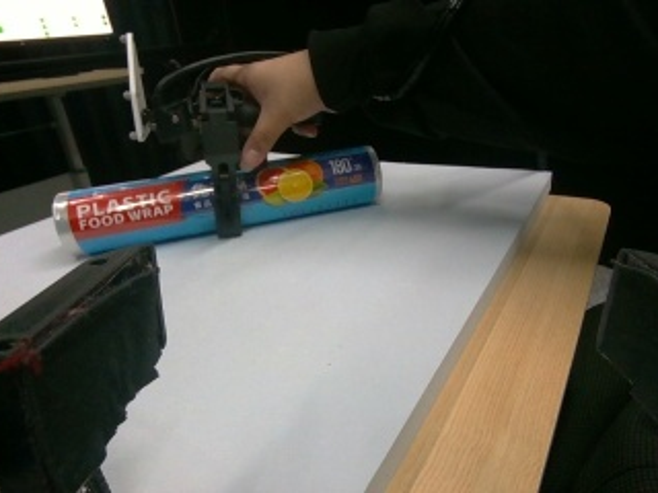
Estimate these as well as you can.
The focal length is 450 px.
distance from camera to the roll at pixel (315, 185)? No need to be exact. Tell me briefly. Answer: The camera sees the roll at pixel (315, 185) at a depth of 17 inches.
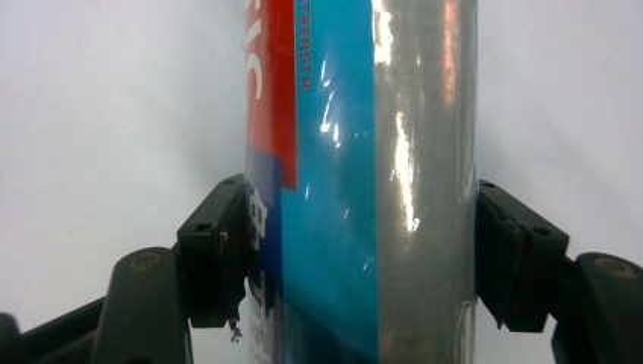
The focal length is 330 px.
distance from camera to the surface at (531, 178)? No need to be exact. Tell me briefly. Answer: The camera sees the surface at (531, 178) at a depth of 6 inches.
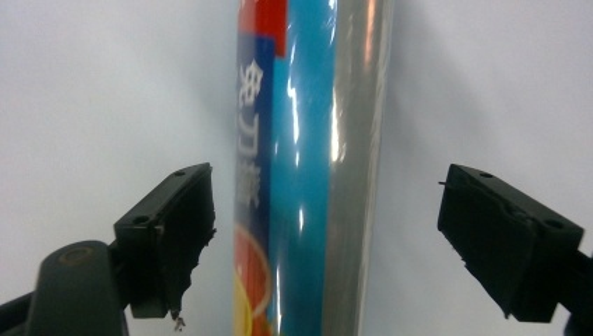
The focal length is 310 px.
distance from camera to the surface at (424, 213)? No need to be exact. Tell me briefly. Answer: The camera sees the surface at (424, 213) at a depth of 7 inches.
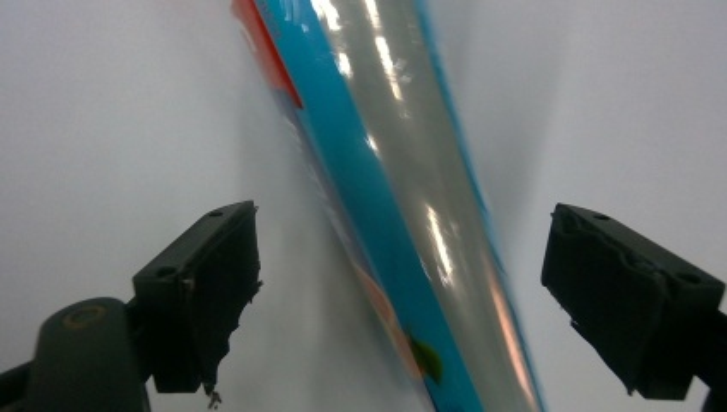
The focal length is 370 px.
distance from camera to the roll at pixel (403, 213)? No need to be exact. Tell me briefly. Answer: The camera sees the roll at pixel (403, 213) at a depth of 4 inches.
